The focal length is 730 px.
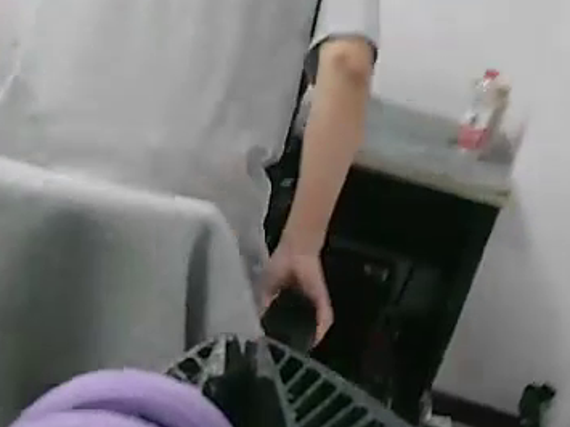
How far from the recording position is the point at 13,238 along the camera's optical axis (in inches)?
24.30

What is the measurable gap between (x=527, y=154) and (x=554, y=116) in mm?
106

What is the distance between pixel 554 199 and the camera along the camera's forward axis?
166.4 cm

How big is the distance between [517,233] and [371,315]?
39.8cm

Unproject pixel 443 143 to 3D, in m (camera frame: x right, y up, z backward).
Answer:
(0.379, 0.167, -1.729)

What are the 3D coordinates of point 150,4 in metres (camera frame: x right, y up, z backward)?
(-0.148, 0.230, -0.803)

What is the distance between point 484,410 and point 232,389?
5.834 ft

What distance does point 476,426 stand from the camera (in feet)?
5.65

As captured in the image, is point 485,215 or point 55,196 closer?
point 55,196

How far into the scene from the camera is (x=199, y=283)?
64.7 centimetres

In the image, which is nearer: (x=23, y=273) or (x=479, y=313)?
(x=23, y=273)

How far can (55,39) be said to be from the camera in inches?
32.12

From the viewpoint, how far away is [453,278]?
173.9cm

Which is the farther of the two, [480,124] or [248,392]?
[480,124]

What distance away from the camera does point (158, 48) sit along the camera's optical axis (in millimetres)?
810

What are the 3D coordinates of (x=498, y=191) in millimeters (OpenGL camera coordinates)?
(451, 46, -1531)

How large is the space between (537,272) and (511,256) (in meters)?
0.07

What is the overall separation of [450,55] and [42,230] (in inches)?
57.55

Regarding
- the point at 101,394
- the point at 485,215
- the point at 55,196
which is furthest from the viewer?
the point at 485,215

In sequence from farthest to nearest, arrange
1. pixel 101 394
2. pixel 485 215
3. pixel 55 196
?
1. pixel 485 215
2. pixel 55 196
3. pixel 101 394

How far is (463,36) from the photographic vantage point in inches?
72.69

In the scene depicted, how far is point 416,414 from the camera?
1.71 meters

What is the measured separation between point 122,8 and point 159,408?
76.3 cm
